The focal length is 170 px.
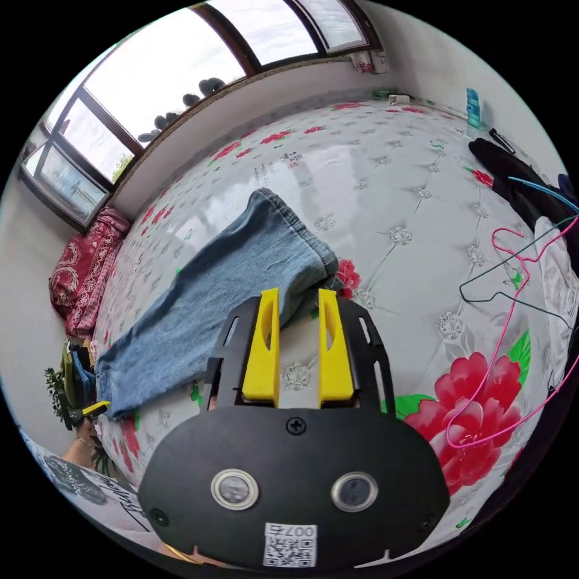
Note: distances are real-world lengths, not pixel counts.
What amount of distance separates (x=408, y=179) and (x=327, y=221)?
0.187 m

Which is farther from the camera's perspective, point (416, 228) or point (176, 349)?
point (176, 349)

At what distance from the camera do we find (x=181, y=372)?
0.224 m

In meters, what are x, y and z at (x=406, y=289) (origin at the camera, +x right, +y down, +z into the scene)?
(0.131, -0.008, 0.167)

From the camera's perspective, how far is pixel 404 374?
13.7cm

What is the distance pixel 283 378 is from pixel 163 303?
0.309m

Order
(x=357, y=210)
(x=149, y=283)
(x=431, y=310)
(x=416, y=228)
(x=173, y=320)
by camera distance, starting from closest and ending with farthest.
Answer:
(x=431, y=310)
(x=416, y=228)
(x=357, y=210)
(x=173, y=320)
(x=149, y=283)

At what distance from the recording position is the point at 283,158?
1.288 feet

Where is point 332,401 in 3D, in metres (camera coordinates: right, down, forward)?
(0.016, 0.042, 0.059)

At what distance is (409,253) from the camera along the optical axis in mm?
180

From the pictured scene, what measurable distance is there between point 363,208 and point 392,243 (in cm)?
7.9

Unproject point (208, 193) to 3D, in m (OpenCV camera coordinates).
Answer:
(-0.287, -0.353, 0.483)

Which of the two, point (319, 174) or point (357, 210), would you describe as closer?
point (357, 210)

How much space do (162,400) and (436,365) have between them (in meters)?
0.429

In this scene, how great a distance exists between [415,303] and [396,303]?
0.022 m

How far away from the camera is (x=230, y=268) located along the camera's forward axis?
0.881ft

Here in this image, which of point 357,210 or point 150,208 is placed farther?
point 150,208

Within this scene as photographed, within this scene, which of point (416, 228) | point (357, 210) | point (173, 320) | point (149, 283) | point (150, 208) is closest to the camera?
point (416, 228)

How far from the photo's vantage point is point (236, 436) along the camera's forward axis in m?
0.041

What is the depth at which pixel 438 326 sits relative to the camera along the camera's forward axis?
0.139 metres

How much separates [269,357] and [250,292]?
173mm

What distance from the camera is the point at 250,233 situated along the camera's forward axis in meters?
0.265

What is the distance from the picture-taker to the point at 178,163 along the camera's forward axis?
35.68 inches
